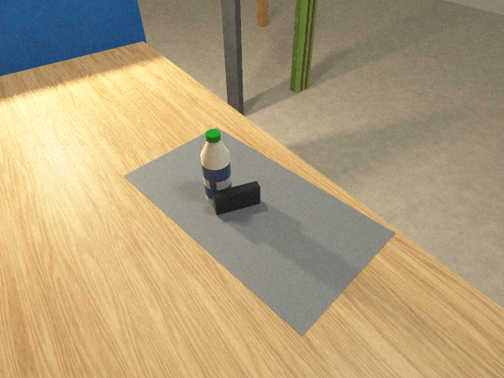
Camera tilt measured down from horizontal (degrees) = 43
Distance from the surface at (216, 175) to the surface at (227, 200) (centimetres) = 5.9
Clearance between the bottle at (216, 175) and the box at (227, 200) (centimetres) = 0.6
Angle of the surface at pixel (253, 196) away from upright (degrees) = 0
